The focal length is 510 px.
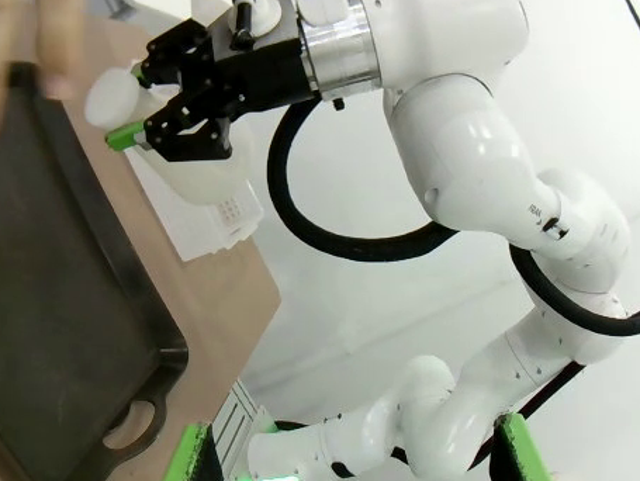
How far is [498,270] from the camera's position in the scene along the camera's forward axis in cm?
159.3

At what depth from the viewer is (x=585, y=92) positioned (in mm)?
1387

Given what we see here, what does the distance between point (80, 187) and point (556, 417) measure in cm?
178.3

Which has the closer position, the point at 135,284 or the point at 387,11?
the point at 387,11

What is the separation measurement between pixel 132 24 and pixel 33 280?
2.095ft

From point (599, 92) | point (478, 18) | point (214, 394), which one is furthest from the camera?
point (599, 92)

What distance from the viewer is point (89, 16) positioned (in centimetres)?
71.1

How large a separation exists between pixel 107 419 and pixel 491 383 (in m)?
0.568

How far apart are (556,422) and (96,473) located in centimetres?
177.7

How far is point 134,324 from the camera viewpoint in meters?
0.535

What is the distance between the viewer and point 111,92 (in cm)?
38.1

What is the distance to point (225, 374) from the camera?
0.665 m

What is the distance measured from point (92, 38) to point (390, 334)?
1317 millimetres

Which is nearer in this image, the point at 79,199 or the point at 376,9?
the point at 376,9

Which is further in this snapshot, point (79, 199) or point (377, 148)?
point (377, 148)

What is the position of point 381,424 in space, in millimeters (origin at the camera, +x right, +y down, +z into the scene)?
(109, 325, 864)

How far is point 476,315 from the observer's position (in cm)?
164.3

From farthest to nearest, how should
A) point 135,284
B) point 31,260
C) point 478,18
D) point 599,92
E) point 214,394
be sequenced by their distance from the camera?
1. point 599,92
2. point 214,394
3. point 135,284
4. point 31,260
5. point 478,18

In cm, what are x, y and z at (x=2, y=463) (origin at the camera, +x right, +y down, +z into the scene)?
(-23.7, 15.9, 30.1)

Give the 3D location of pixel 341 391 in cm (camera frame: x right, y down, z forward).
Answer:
(7.4, 54.2, 178.4)

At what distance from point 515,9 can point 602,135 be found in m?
1.287

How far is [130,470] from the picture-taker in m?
0.420

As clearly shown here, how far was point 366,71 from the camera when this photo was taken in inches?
15.24
